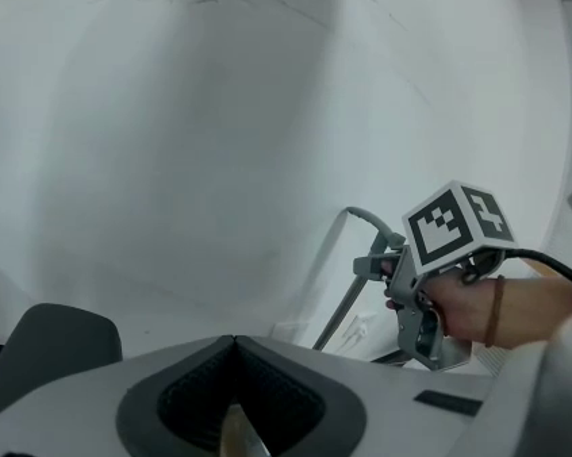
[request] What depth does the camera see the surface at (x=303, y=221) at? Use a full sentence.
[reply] The z-distance from the camera to the surface at (x=303, y=221) is 34 centimeters.
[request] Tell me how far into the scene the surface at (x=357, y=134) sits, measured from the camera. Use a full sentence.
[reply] The distance from the camera to the surface at (x=357, y=134) is 31 centimeters.
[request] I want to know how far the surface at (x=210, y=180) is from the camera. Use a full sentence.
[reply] The z-distance from the camera to the surface at (x=210, y=180) is 25 centimeters.
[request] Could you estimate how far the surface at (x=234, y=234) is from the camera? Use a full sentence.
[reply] The photo places the surface at (x=234, y=234) at a depth of 29 centimeters.
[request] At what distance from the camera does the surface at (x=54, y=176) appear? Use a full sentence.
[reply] The camera is separated from the surface at (x=54, y=176) by 15 centimeters.
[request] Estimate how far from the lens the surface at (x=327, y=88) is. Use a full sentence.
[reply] Measured from the camera, the surface at (x=327, y=88) is 26 centimeters away.
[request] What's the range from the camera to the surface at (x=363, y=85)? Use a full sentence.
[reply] As far as I can tell, the surface at (x=363, y=85) is 28 centimeters from the camera.
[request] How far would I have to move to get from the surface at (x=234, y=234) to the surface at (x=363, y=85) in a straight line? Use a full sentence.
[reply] The straight-line distance between the surface at (x=234, y=234) and the surface at (x=363, y=85) is 30 centimeters.
